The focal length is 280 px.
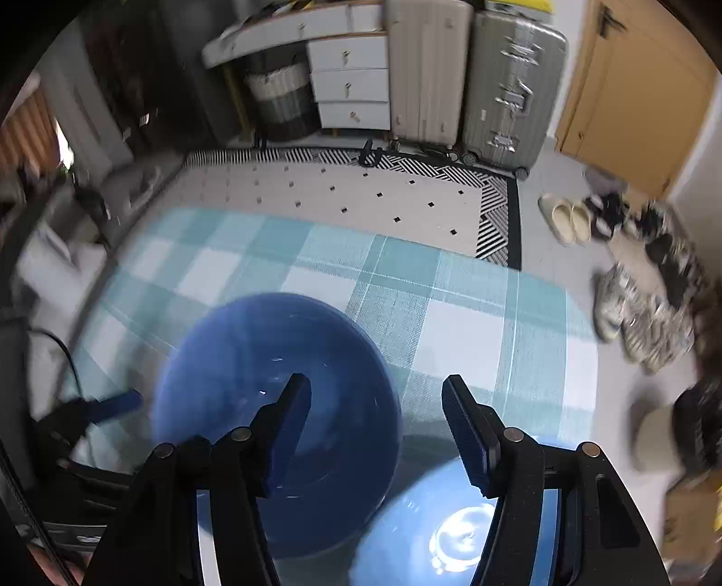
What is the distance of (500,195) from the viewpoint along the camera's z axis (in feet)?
3.21

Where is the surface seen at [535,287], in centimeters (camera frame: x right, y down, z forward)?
(18.6, -0.9, 25.8)

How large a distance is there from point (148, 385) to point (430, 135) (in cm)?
125.4

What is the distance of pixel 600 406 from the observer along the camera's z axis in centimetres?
53.2

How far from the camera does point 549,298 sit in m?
0.25

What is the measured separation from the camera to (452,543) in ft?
0.47

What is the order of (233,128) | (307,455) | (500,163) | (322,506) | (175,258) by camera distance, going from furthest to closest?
(233,128) → (500,163) → (175,258) → (307,455) → (322,506)

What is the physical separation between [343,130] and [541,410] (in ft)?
4.78

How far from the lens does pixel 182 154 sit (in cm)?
154.1

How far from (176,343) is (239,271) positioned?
114mm

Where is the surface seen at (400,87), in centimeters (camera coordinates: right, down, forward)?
(14.7, -83.7, 90.2)

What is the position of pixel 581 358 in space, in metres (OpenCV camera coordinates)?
(0.222, 0.063, 0.212)

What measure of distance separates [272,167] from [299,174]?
0.609ft

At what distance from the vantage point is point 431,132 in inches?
40.85

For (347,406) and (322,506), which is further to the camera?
(347,406)

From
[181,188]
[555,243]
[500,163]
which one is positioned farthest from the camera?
[181,188]

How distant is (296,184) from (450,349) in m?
1.07

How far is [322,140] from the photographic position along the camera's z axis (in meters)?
1.29

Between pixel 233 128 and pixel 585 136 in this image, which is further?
pixel 233 128

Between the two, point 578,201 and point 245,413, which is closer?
point 245,413

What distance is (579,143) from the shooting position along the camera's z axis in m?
1.07

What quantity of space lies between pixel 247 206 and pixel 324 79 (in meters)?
0.66

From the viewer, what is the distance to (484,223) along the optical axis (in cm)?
90.4
